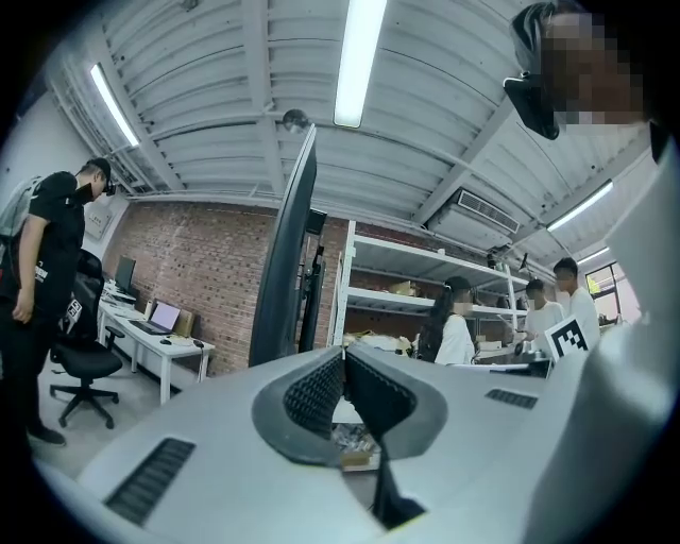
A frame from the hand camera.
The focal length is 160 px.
<question>distance from camera to pixel x=305, y=122?
A. 3.1 ft
B. 1.5 ft
C. 14.2 ft
D. 6.7 ft</question>
<answer>A.</answer>
<question>What's the z-distance of pixel x=221, y=305 from the camera?
A. 2.6 ft
B. 9.6 ft
C. 5.0 ft</question>
<answer>C.</answer>
<question>Distance of pixel x=248, y=183 from the lens?
A. 3.3 ft
B. 1.7 ft
C. 6.7 ft</question>
<answer>C.</answer>
<question>farther from camera: pixel x=237, y=140 than pixel x=209, y=182?
A. No
B. Yes</question>
<answer>A.</answer>
<question>Depth to pixel x=209, y=191, please.
A. 1.8 ft
B. 2.8 ft
C. 6.2 ft
D. 4.1 ft</question>
<answer>C.</answer>
<question>Find the distance between pixel x=221, y=305 and pixel x=248, y=183.
A. 60.9 ft
B. 5.8 ft
C. 12.7 ft
D. 27.8 ft</question>
<answer>B.</answer>
<question>Tell me the distance from the camera to pixel x=245, y=256.
A. 9.3 ft
B. 5.7 ft
C. 25.2 ft
D. 15.3 ft</question>
<answer>B.</answer>
